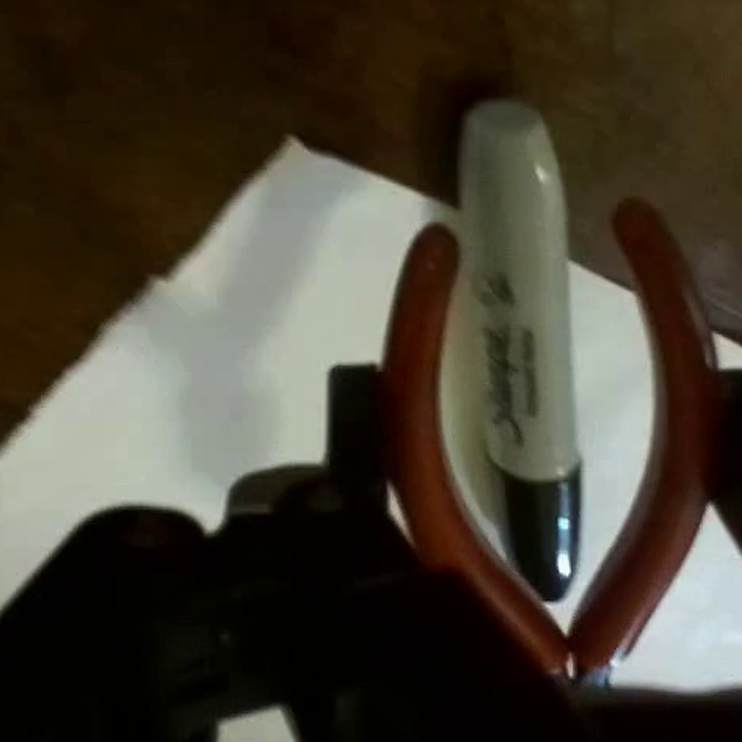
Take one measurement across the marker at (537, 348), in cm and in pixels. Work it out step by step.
Actual size ≈ 1.6 cm
Opposite edges: (482, 354), (568, 346)
Size in the image = √((568 - 482)² + (354 - 346)²) = 86 px
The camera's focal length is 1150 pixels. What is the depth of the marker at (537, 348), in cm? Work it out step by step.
Distance from the camera = focal length × actual size / size in the image = 1150 × 1.6 / 86 = 21.4 cm
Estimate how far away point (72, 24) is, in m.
0.182
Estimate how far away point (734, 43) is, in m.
0.201
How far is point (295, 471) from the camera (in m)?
0.144
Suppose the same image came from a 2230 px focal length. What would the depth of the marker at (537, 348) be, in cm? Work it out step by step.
Distance from the camera = focal length × actual size / size in the image = 2230 × 1.6 / 86 = 41.5 cm
